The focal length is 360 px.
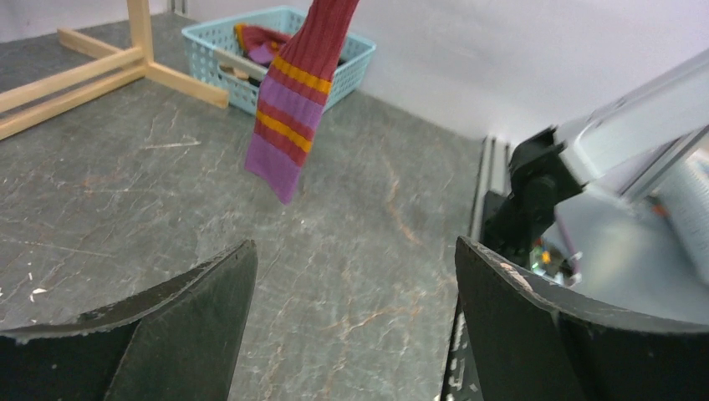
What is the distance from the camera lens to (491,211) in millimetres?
525

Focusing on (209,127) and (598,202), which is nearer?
(209,127)

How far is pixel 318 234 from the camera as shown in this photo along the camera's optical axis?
1.343 feet

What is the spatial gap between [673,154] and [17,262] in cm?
90.0

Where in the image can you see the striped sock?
(288, 109)

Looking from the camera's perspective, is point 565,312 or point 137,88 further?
point 137,88

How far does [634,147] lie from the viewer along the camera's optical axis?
35.3 cm

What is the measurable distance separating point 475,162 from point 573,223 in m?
0.18

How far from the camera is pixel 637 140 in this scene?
349 millimetres

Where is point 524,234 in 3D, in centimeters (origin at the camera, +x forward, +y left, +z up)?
(44.6, -20.4, -4.0)

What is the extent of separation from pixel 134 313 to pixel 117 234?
0.32 meters

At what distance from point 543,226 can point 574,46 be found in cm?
36.9

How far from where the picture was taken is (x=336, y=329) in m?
0.33

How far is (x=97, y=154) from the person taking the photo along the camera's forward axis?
0.40 metres

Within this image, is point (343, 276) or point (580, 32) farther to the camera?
point (580, 32)

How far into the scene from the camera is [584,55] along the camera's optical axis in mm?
608

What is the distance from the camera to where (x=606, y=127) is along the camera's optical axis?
1.165 ft

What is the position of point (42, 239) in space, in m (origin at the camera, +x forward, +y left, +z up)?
(0.314, 0.279, -0.033)
